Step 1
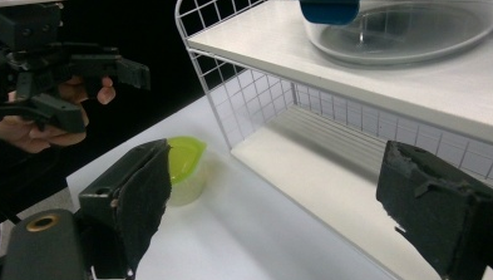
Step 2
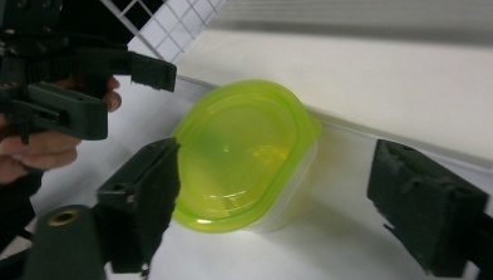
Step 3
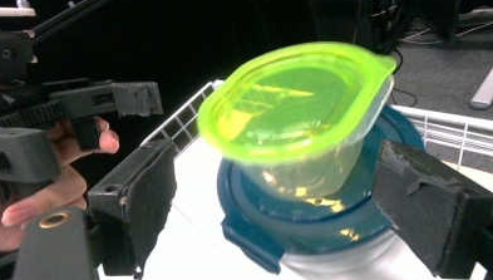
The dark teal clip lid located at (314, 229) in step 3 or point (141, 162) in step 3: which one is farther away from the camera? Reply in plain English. The more distant is the dark teal clip lid located at (314, 229) in step 3.
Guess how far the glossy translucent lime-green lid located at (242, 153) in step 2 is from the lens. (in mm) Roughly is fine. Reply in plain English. Depth: 163 millimeters.
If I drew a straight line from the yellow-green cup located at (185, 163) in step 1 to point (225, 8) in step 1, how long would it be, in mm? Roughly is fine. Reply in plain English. About 1083 millimeters, straight-line.
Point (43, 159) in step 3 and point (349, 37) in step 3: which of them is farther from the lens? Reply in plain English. I'd go with point (349, 37) in step 3.
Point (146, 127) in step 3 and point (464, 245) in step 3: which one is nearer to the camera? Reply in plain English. It's point (464, 245) in step 3.
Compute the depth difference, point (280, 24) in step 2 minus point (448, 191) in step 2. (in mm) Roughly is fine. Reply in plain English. By about 228 millimeters.
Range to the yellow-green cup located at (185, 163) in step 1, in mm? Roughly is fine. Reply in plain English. Maybe 381 millimeters.
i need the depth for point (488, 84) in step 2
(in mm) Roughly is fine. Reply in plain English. Close to 160 millimeters.
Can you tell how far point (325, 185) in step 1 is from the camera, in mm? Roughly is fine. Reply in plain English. The camera is 344 millimeters from point (325, 185) in step 1.
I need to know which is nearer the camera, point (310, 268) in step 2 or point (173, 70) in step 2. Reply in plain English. Going with point (310, 268) in step 2.
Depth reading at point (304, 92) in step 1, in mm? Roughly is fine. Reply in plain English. The depth is 534 millimeters.
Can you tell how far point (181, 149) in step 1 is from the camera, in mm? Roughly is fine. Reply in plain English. Roughly 408 millimeters from the viewpoint.
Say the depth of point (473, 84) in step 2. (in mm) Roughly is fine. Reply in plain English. Approximately 164 millimeters.
